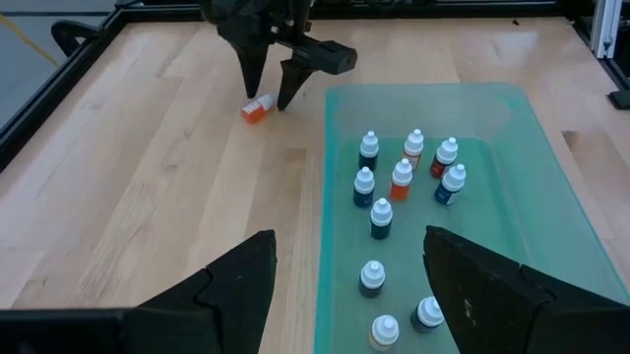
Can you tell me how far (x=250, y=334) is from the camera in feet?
0.257

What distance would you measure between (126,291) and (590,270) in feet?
1.173

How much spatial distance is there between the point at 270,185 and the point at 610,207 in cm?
32.5

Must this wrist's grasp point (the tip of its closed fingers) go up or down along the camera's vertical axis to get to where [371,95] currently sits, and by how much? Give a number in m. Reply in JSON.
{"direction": "up", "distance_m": 0.104}

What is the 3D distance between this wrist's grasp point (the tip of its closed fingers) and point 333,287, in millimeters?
175

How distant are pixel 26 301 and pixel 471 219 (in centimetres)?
40.6

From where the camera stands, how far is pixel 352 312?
25.7cm

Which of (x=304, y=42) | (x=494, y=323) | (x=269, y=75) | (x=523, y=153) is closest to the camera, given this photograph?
(x=494, y=323)

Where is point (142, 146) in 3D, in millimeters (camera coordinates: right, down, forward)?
(-210, -41, 379)

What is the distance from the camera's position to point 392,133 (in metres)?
0.358

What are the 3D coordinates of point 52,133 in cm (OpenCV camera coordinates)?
(-33.7, -6.0, 40.1)

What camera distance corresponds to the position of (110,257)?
29.8 centimetres

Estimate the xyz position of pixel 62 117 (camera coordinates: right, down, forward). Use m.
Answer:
(-0.339, -0.083, 0.418)

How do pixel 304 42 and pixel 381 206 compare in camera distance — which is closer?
pixel 381 206

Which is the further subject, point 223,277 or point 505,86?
point 505,86

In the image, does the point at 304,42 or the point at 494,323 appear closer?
the point at 494,323

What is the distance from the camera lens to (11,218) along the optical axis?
1.078ft

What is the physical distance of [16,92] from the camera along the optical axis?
75.57 inches

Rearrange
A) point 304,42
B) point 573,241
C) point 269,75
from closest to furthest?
point 573,241, point 304,42, point 269,75

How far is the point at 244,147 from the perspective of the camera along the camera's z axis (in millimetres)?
367

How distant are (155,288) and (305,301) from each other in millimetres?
134

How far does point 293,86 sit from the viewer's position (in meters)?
0.357

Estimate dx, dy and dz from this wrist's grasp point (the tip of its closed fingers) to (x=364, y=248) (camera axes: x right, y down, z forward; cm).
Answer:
(3.2, 4.2, 17.8)

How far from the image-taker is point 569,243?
23.0 centimetres

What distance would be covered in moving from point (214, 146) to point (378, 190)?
0.195 meters

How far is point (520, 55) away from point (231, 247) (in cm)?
45.4

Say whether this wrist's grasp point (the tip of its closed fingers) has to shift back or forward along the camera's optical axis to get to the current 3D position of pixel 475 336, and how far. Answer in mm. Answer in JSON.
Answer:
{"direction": "back", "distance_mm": 33}
